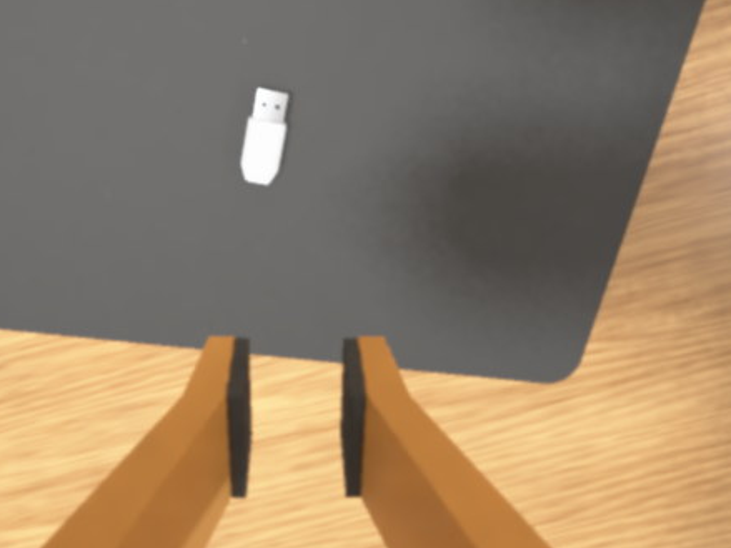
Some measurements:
Judging by eye, point column 367, row 522 is 14.8 inches from the camera.
In terms of distance to the camera, between the plug at column 265, row 135 and point column 556, row 443 the larger belongs to point column 556, row 443.
From the viewpoint of this photo, point column 4, row 129 is 10.4 inches away.
Of point column 152, row 330 and point column 363, row 42, the one in front from the camera's view is point column 363, row 42.
Point column 34, row 102 lies at roughly 10.3 inches from the camera.
The plug at column 265, row 135 and point column 4, row 129 are 4.2 inches apart.
The range from the camera to point column 593, row 119 is 11.2 inches.
